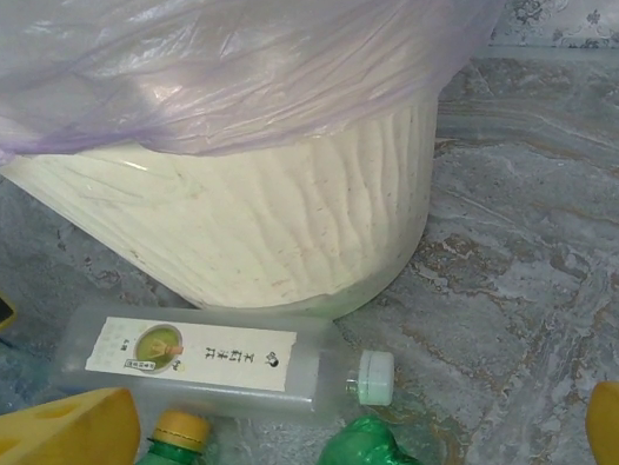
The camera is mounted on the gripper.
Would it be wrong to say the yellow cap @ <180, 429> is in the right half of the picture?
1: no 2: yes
2
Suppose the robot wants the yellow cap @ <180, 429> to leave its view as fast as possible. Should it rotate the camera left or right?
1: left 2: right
2
